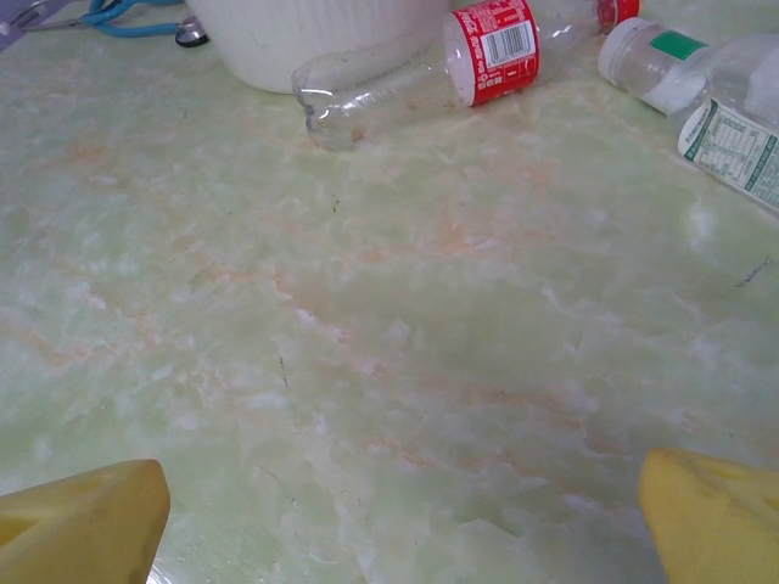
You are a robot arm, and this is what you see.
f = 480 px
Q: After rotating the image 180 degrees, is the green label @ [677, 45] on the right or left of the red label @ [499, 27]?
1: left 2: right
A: 1
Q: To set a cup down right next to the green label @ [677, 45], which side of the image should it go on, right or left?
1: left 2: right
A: 2
